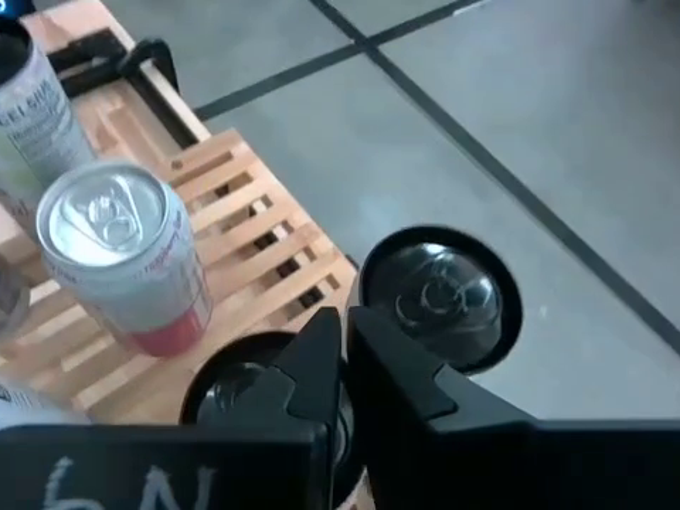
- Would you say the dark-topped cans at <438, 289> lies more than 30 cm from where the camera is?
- no
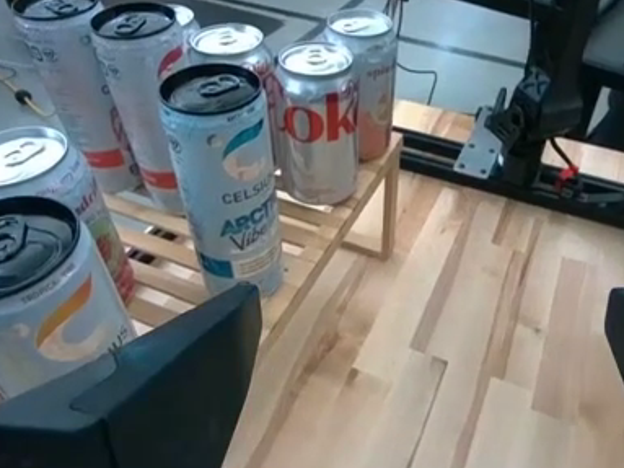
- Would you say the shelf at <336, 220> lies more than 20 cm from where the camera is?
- yes
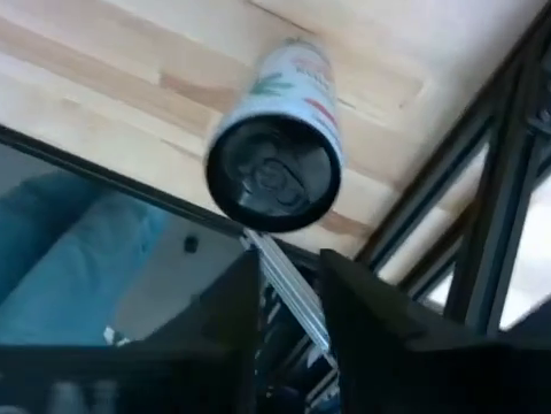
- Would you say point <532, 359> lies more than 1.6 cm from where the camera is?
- yes
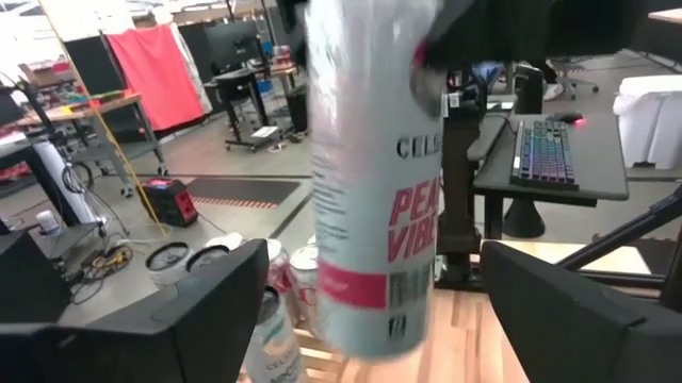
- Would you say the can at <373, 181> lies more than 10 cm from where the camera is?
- yes
